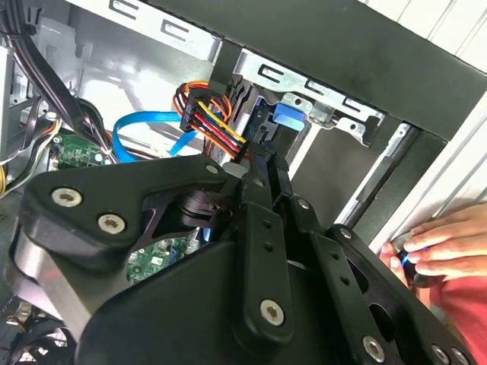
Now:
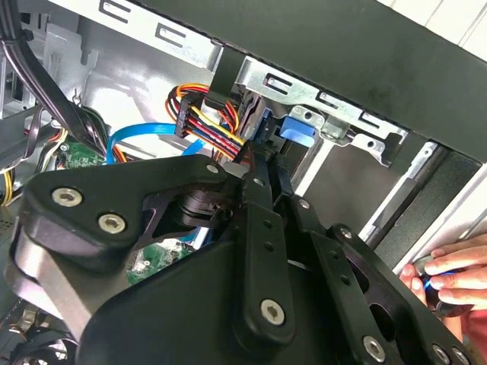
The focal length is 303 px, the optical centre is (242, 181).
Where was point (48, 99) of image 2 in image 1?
[52, 92]
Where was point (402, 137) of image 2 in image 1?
[380, 119]
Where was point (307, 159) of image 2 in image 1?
[297, 142]
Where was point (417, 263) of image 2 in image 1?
[395, 240]
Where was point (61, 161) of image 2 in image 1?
[54, 153]
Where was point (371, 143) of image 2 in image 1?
[353, 126]
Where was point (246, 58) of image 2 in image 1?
[242, 50]
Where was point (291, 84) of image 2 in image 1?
[282, 74]
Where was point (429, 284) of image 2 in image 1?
[407, 259]
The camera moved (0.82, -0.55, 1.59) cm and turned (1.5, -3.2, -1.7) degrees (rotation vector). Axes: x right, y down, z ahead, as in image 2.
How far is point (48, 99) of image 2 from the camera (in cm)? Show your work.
In image 1: (52, 92)
Lens distortion: small
Without the rotation = (52, 92) rotated by (-1.5, 3.2, 1.7) degrees = (79, 98)
Shift in x = 79 - 48 = 31 px
Pixels from centre = 79 - 242 = -163 px
Depth = (focal length × move right - pixels from centre × move ahead) / shift = (303 × 0.82 - (-163) × 1.59) / 31 = (248.46 - (-259.17)) / 31 = 507.63 / 31 = 16.4 cm
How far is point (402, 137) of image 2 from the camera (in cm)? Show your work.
In image 1: (380, 119)
Lens distortion: small
Without the rotation = (380, 119) rotated by (-1.5, 3.2, 1.7) degrees = (402, 130)
Shift in y = 130 - 137 = -7 px, too small to triangulate
Depth by eye ≈ 14.1 cm
